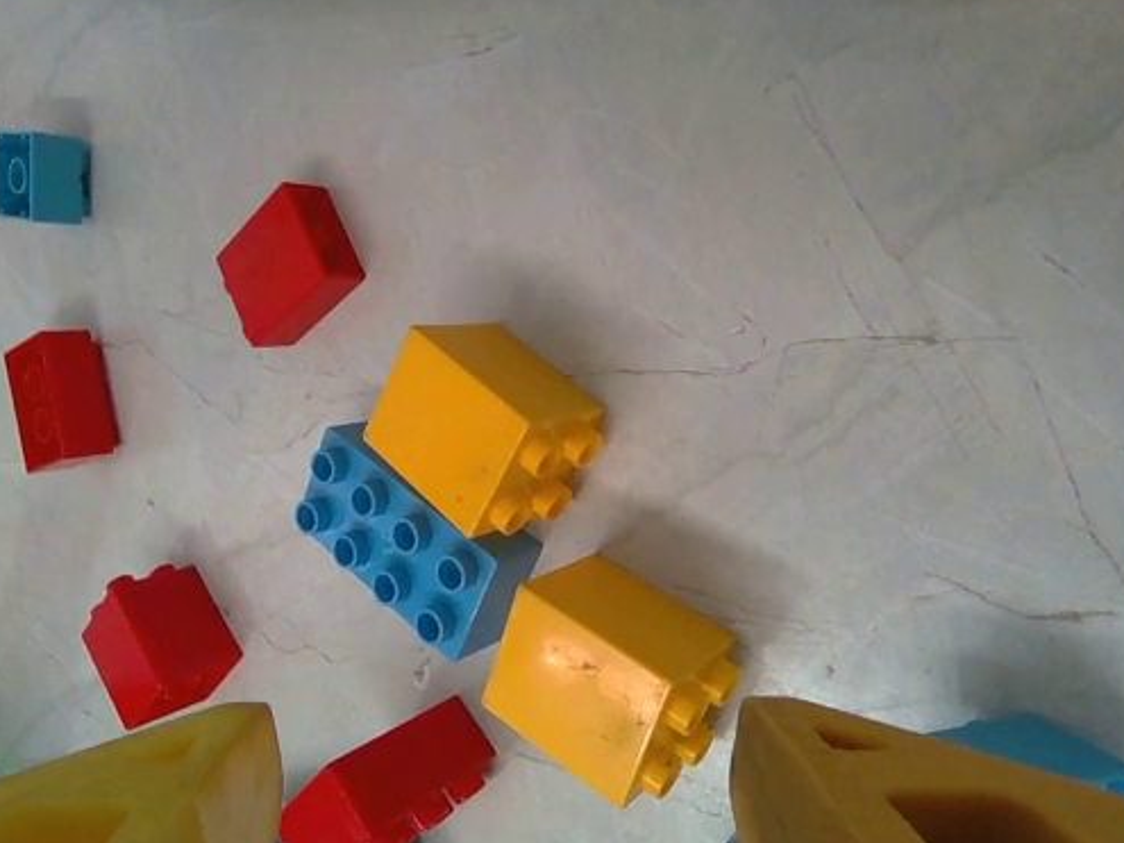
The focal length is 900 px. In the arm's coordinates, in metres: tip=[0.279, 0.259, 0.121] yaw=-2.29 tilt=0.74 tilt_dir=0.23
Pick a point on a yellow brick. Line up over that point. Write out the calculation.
Yellow brick: pixel (602, 673)
Where the gripper would land: (822, 559)
Gap right in the image: about -0.034 m
Gap up in the image: about -0.022 m
Image right, in the arm's axes = (cos(yaw), sin(yaw)) = (cos(-2.29), sin(-2.29)) = (-0.659, -0.752)
Image up, in the arm's axes = (-sin(yaw), cos(yaw)) = (0.752, -0.659)
Move = gap right * image right + gap up * image up = -0.034 * (-0.659, -0.752) + (-0.022) * (0.752, -0.659) = (0.006, 0.040) m
Target = tip + move = (0.279, 0.259) + (0.006, 0.040) = (0.285, 0.299) m
Length of the move = sqrt(0.006^2 + 0.040^2) = 0.040 m
Lined up already (within 0.02 m)? 0.040 >= 0.02, so no
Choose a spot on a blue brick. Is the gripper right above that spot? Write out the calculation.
Blue brick: pixel (412, 537)
Where the gripper would land: (822, 559)
Gap right in the image: about -0.096 m
Gap up in the image: about -0.003 m
Image right, in the arm's axes = (cos(yaw), sin(yaw)) = (cos(-2.29), sin(-2.29)) = (-0.659, -0.752)
Image up, in the arm's axes = (-sin(yaw), cos(yaw)) = (0.752, -0.659)
Move = gap right * image right + gap up * image up = -0.096 * (-0.659, -0.752) + (-0.003) * (0.752, -0.659) = (0.061, 0.074) m
Target = tip + move = (0.279, 0.259) + (0.061, 0.074) = (0.340, 0.333) m
Length of the move = sqrt(0.061^2 + 0.074^2) = 0.096 m
Lined up (within 0.02 m)? 0.096 >= 0.02, so no
